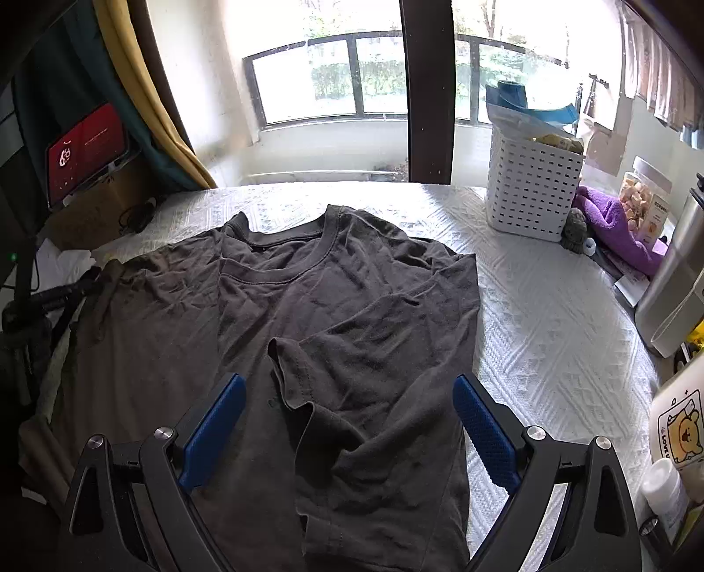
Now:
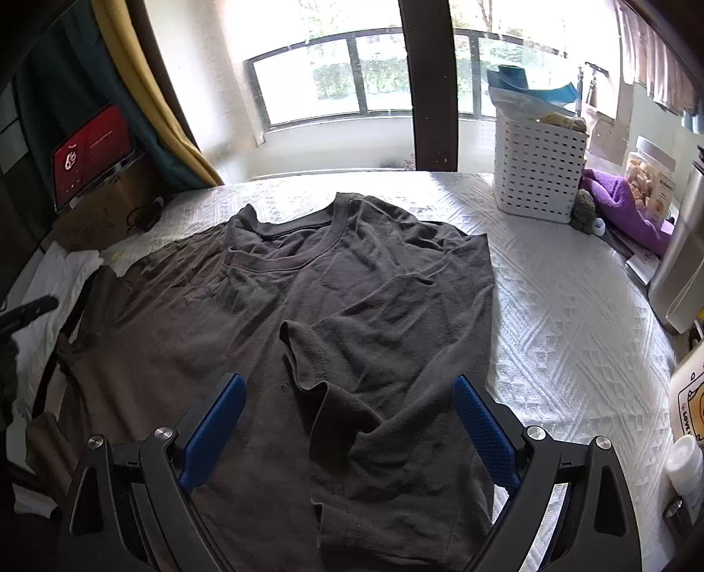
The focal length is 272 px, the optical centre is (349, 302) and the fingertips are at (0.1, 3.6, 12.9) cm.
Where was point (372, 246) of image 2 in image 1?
[361, 263]
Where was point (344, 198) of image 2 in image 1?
[335, 211]
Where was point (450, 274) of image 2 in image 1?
[436, 295]
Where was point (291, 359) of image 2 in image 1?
[279, 376]
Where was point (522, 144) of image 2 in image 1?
[516, 164]
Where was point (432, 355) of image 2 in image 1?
[415, 376]
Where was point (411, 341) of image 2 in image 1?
[395, 362]
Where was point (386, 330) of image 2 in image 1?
[371, 351]
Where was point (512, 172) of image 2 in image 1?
[505, 190]
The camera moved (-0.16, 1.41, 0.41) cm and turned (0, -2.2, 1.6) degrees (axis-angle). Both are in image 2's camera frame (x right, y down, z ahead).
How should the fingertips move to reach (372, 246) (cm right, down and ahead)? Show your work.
Match in image 1: (361, 263)
Lens distortion: too large to triangulate
Depth ~ 23.0 cm
Right of the camera = (x - centre x) * depth / focal length = (372 - 349) * 23.0 / 272 = 1.9 cm
Down from the camera = (y - centre y) * depth / focal length = (246 - 302) * 23.0 / 272 = -4.7 cm
From the fingertips = (right, down, depth) - fingertips = (1.9, -4.7, 23.0) - (0.1, 3.6, 12.9) = (1.8, -8.3, 10.1) cm
Would closing now pinch that exact spot? no
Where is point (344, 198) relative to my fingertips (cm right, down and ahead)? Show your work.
Match in image 1: (335, 211)
Lens distortion: too large to triangulate
Depth ~ 27.3 cm
Right of the camera ~ -0.5 cm
Down from the camera ~ -11.0 cm
From the fingertips = (right, down, depth) - fingertips = (-0.5, -11.0, 27.3) - (0.1, 3.6, 12.9) = (-0.6, -14.6, 14.4) cm
Would closing now pinch that exact spot? no
